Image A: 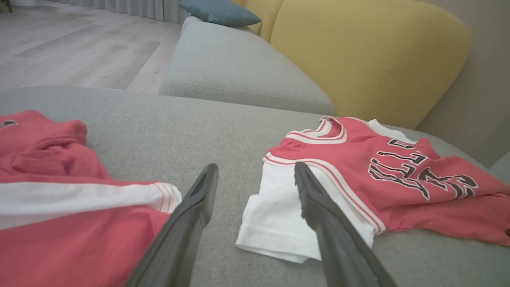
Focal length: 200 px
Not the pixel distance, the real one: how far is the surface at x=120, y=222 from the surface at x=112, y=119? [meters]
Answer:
Best guess: 0.184 m.
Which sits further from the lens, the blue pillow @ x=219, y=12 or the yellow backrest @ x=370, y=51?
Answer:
The blue pillow is more distant.
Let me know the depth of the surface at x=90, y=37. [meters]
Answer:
Roughly 1.585 m from the viewpoint.
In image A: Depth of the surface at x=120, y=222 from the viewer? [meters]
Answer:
It's 0.126 m away.
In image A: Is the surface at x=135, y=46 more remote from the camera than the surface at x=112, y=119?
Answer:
yes
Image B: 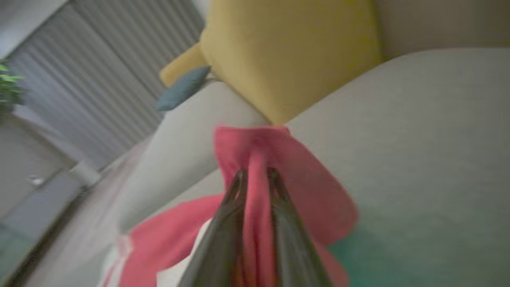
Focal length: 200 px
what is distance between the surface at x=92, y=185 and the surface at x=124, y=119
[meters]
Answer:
My estimate is 1.184 m.
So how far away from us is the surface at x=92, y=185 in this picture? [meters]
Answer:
I'd say 2.816 m.
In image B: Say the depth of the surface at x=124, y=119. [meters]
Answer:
I'd estimate 3.318 m.
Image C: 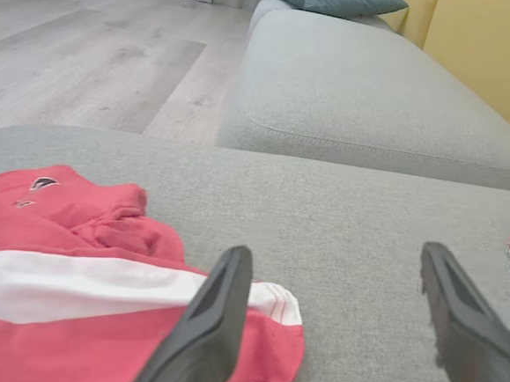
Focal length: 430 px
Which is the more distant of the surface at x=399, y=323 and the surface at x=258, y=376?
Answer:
The surface at x=399, y=323 sits farther back.
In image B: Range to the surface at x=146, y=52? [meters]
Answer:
Approximately 3.008 m.
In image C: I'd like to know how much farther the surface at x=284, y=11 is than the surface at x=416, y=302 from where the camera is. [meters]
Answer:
Roughly 1.206 m farther from the camera.
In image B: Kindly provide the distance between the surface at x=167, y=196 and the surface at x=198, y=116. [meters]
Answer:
Somewhere around 0.407 m.
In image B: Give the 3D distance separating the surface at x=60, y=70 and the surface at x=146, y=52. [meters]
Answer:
Approximately 1.301 m.
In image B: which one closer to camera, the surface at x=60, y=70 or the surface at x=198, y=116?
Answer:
The surface at x=198, y=116 is nearer.
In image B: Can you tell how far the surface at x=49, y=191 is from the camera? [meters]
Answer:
2.110 m, roughly.
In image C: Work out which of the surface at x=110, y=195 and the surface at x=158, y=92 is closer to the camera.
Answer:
The surface at x=110, y=195 is closer to the camera.
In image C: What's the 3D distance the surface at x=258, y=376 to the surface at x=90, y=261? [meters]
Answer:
Around 0.089 m.
